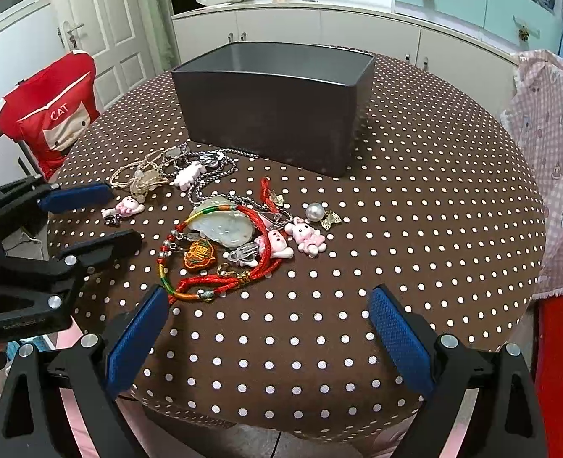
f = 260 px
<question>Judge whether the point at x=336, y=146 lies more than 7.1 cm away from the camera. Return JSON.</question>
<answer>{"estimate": true}</answer>
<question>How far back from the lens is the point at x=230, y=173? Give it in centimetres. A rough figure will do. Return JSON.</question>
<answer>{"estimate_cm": 18}</answer>
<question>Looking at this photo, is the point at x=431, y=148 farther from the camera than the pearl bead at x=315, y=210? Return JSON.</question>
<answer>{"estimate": true}</answer>
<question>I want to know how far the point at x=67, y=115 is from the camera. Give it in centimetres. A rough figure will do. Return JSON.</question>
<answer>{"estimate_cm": 63}</answer>
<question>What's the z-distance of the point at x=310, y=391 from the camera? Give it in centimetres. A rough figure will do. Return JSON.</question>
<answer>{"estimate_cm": 10}</answer>
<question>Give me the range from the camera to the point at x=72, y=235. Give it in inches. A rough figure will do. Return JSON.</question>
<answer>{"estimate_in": 6}</answer>
